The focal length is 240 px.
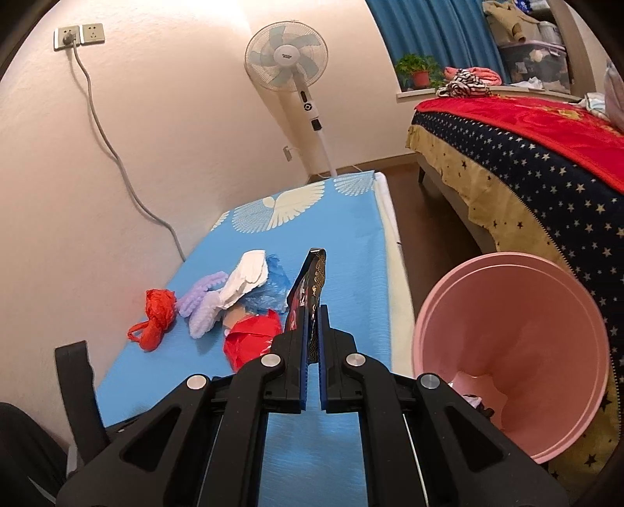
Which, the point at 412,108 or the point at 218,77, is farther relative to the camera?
the point at 412,108

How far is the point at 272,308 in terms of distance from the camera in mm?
282

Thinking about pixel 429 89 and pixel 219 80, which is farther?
pixel 429 89

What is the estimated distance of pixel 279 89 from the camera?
109.8 centimetres

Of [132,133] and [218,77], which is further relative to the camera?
[218,77]

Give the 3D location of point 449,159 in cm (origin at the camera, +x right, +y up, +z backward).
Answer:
(40.9, 28.8, -58.8)

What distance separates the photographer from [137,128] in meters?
0.400

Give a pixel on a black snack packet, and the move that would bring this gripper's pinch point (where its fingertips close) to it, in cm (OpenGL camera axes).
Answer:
(309, 288), offset (-0.2, 1.9, -0.4)

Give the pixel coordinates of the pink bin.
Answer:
[514,351]

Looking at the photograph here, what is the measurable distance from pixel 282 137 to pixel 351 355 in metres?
1.451

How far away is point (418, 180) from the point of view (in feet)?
3.941

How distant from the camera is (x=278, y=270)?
0.317 m

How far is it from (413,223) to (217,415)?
1.068 meters

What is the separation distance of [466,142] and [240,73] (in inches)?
42.20

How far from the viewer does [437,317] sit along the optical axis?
0.777ft

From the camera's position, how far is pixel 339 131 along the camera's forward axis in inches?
56.04

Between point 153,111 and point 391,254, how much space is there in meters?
0.661

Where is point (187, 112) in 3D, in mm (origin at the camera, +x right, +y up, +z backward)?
(-386, 446, -572)

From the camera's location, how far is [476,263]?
0.807 ft
